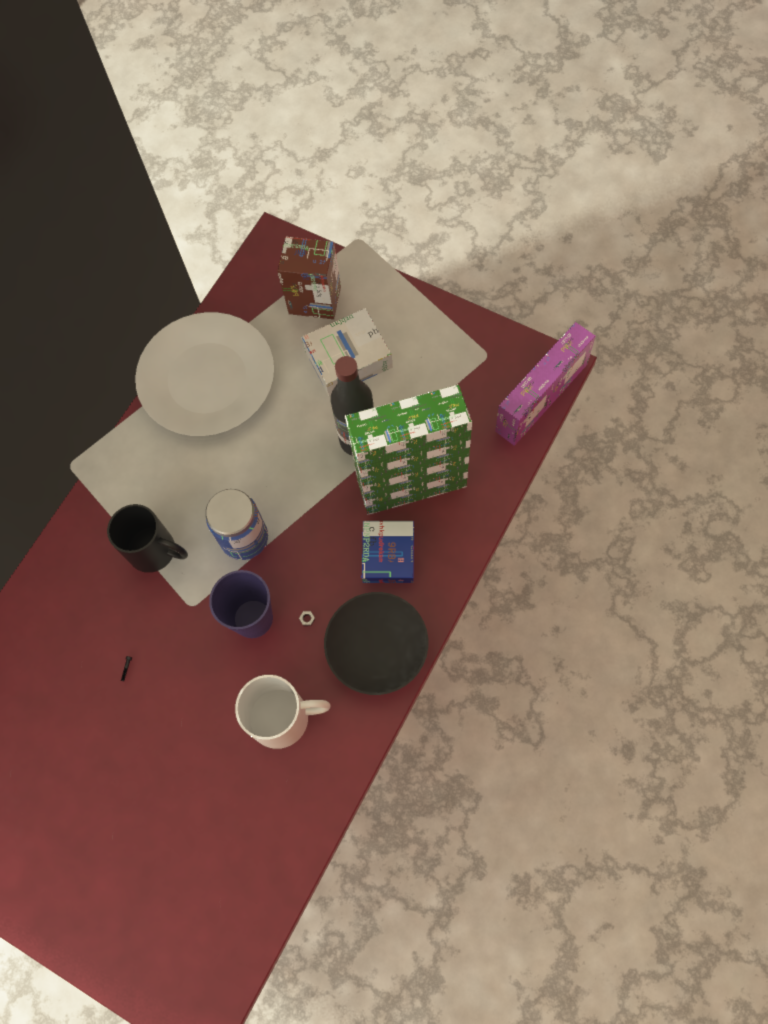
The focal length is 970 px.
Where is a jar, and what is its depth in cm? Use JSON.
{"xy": [236, 524], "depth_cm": 134.2}
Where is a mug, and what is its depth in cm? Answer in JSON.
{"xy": [275, 711], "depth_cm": 136.0}
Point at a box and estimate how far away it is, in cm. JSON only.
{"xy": [347, 341], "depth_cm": 151.8}
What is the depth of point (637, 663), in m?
2.093
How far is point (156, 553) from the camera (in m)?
1.394
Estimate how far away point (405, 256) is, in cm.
248.5
